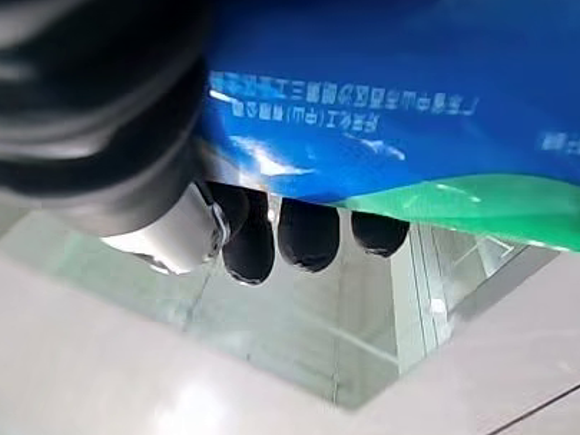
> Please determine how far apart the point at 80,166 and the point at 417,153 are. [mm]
56
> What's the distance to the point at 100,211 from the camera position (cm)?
8
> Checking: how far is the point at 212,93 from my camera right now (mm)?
84
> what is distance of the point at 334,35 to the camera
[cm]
8
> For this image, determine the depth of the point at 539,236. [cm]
9
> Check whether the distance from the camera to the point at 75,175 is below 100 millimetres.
yes
